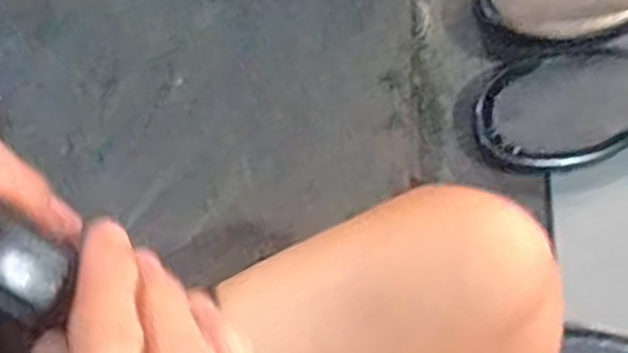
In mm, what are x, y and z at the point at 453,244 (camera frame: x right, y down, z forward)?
(67, 33, 368)

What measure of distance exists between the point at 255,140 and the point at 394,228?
245 mm

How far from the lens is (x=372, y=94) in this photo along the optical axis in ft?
2.087

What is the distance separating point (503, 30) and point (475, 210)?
0.325 metres

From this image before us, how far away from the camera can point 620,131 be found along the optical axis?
0.628 m

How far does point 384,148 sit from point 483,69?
0.385 ft

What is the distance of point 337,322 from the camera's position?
1.192 feet

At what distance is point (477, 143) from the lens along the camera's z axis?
624 mm

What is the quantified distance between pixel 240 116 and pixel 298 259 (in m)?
0.247

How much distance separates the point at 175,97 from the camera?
24.38 inches

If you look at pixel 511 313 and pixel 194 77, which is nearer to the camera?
pixel 511 313

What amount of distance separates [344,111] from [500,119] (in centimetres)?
12.5

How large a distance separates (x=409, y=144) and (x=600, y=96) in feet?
0.526

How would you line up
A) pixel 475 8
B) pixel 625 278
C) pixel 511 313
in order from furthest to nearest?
pixel 475 8
pixel 625 278
pixel 511 313

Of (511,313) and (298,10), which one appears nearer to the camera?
(511,313)

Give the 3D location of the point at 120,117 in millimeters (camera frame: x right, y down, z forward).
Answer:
(-157, -48, 613)

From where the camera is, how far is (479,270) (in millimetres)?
363

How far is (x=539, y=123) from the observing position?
625 mm

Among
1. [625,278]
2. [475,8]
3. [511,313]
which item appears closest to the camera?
[511,313]

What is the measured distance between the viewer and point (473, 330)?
0.361m

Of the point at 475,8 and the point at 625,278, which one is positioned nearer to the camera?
the point at 625,278

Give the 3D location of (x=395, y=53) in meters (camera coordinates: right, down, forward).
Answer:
(0.069, -0.104, 0.656)

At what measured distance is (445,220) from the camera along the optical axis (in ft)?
1.235
